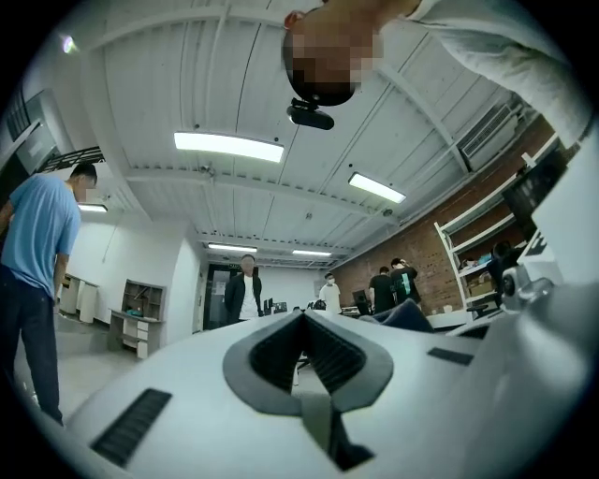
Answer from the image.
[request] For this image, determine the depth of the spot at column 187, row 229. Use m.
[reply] Estimated at 2.634 meters.
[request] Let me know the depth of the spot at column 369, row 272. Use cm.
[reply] The camera is 396.3 centimeters from the spot at column 369, row 272.
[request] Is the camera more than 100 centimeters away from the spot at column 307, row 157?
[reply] Yes
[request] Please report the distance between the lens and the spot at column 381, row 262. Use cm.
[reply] Approximately 362.3 centimeters.
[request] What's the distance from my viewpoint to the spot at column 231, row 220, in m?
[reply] I'd say 2.979 meters.
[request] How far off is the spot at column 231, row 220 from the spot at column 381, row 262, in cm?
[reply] 404.1 centimeters or so.
